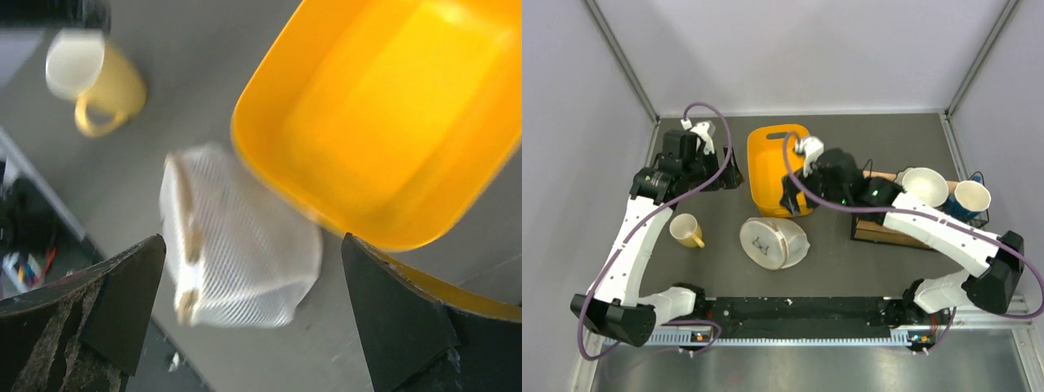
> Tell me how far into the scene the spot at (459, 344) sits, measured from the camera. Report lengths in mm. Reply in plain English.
The spot at (459, 344) lies at roughly 63 millimeters from the camera.
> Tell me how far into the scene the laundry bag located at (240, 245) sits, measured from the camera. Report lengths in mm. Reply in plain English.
Looking through the camera, the laundry bag located at (240, 245) is about 283 millimeters away.
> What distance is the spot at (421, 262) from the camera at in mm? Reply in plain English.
The spot at (421, 262) sits 344 millimeters from the camera.
